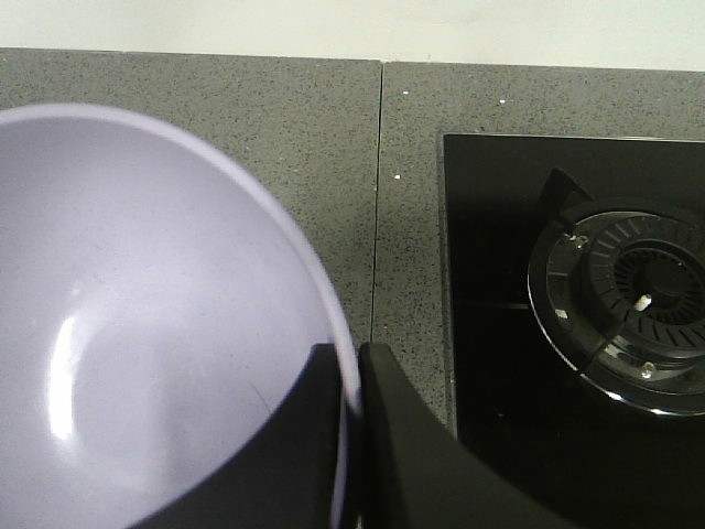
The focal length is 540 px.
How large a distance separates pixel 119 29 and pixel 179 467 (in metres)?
0.540

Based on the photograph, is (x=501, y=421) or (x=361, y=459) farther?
(x=501, y=421)

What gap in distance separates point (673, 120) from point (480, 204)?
21.8cm

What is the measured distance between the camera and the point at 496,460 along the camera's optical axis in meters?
0.354

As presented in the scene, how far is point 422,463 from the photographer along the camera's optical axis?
0.073 metres

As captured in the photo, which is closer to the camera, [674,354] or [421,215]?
[674,354]

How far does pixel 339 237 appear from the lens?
1.507 ft

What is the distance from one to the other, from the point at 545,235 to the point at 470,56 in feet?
0.791

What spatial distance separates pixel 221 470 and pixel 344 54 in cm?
56.8

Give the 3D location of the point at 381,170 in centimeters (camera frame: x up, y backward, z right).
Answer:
(7.0, -49.9, 2.7)

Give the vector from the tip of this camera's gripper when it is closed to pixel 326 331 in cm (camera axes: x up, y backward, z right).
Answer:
(1.0, -0.7, -0.6)

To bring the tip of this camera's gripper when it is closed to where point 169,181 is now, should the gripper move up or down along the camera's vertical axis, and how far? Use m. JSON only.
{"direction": "up", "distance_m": 0.047}

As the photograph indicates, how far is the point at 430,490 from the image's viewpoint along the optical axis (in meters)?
0.066

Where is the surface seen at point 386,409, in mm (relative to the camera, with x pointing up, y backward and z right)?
(-26, -88, 5)

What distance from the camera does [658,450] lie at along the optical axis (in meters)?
0.353

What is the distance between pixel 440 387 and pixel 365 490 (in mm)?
302

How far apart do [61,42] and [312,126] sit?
0.952 ft

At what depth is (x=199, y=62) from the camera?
598 millimetres

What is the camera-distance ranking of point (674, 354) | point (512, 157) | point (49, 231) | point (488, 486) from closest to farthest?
point (488, 486) → point (49, 231) → point (674, 354) → point (512, 157)

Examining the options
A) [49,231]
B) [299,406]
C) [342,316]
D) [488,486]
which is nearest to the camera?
[488,486]

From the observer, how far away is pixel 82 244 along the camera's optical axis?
0.152 meters

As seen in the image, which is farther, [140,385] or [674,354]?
[674,354]

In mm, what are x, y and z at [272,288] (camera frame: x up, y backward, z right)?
(-11, -142, -21)

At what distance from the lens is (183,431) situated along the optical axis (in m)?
0.154

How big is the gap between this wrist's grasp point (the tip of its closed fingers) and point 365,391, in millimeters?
23

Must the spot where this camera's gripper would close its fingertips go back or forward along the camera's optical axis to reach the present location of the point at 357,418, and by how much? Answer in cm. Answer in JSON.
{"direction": "back", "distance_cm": 2.0}

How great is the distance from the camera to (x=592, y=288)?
387 mm
